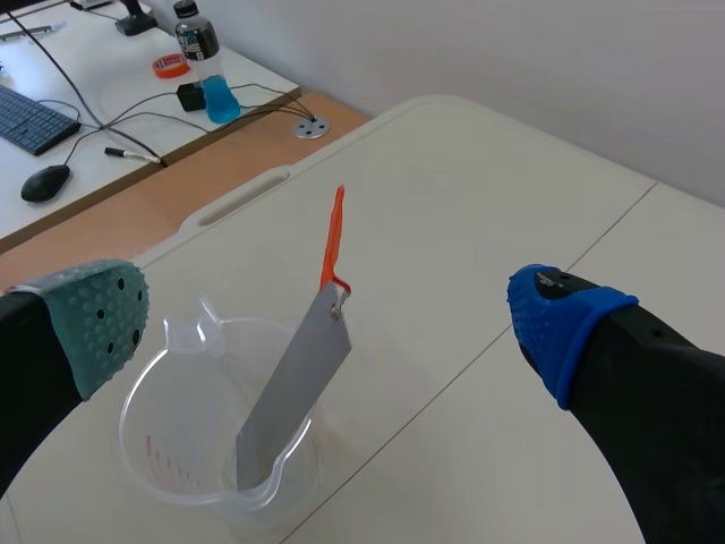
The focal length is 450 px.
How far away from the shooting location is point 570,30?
0.511 meters

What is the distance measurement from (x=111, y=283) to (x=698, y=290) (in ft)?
1.220

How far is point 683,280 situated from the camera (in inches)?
12.84

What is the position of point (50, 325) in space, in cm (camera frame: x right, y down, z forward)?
(-6.0, 1.1, 8.2)

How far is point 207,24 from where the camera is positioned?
79.4 centimetres

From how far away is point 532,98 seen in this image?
0.600 meters

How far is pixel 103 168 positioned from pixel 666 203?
3.015ft

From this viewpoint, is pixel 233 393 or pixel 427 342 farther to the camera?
pixel 427 342

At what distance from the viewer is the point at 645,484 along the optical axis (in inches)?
2.95

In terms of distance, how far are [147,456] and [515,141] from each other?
41.3cm

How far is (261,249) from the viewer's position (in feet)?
1.266

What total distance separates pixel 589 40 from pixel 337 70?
51.9 centimetres

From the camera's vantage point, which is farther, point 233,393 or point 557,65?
point 557,65

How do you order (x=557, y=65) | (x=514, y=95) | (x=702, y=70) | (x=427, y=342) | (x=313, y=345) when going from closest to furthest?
(x=313, y=345)
(x=427, y=342)
(x=702, y=70)
(x=557, y=65)
(x=514, y=95)

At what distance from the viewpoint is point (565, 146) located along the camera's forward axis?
436 millimetres

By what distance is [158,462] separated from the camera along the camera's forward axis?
0.213 m

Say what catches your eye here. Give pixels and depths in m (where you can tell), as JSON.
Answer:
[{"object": "metal plate", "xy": [292, 391], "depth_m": 0.204}, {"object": "bench", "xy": [487, 217], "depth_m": 0.386}, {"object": "keyboard", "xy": [28, 113], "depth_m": 0.992}, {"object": "orange handle", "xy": [334, 238]}, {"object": "clear beaker", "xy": [171, 459]}, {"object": "mouse", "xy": [45, 183], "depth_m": 0.809}]

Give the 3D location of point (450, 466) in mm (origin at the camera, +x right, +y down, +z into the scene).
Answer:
(48, 117, 262)
